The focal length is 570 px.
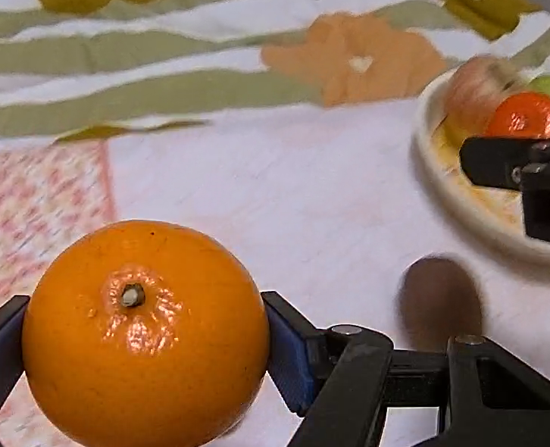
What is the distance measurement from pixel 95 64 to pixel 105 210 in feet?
1.568

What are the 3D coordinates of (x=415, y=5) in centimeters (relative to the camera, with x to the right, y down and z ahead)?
(25.2, -35.7, 88.8)

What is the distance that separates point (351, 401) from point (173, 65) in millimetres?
729

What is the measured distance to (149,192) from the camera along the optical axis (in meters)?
0.370

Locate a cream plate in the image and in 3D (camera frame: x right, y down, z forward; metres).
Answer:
(460, 205), at (0.122, -0.010, 0.357)

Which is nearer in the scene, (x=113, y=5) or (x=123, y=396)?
(x=123, y=396)

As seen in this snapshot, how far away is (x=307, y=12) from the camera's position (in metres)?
0.865

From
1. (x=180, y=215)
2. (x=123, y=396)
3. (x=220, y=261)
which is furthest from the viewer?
(x=180, y=215)

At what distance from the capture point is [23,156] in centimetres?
38.2

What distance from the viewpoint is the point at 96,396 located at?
0.109m

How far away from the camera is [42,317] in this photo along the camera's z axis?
11.5cm

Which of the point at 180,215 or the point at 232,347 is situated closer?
the point at 232,347

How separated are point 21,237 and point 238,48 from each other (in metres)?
0.546

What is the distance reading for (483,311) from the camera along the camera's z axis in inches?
11.86

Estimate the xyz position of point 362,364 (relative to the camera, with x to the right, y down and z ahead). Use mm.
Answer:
(16, 25, 98)

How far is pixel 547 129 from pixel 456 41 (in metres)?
0.739

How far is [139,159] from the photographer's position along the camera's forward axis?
39.1 centimetres

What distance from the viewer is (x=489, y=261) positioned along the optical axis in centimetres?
35.8
